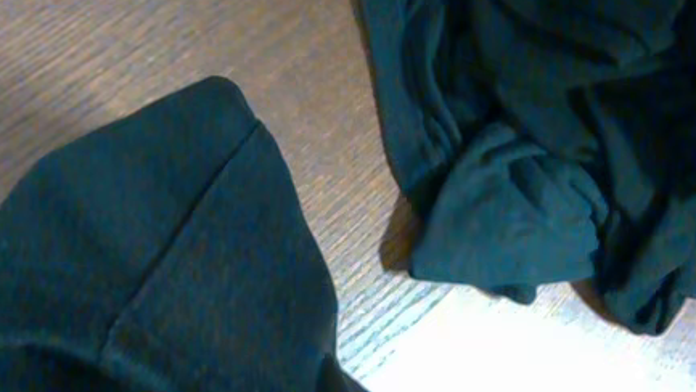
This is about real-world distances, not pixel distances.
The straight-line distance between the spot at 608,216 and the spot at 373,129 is 11.9 centimetres.
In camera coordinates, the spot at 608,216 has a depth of 26.3 centimetres.
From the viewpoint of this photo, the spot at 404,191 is 25.8 centimetres away.
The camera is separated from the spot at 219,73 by 24.3 centimetres.
